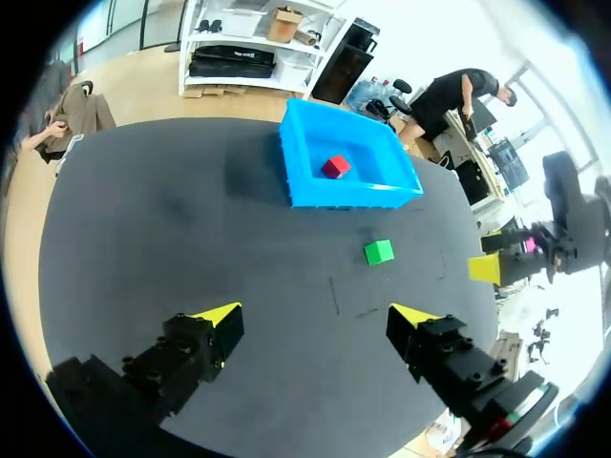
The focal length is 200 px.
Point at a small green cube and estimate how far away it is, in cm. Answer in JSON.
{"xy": [378, 252], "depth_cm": 27.6}
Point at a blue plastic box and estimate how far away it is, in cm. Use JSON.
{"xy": [317, 133], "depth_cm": 33.3}
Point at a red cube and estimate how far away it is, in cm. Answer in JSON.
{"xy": [336, 167], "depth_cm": 29.3}
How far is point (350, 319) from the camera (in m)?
0.25
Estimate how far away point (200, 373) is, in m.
0.05
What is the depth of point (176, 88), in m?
1.06
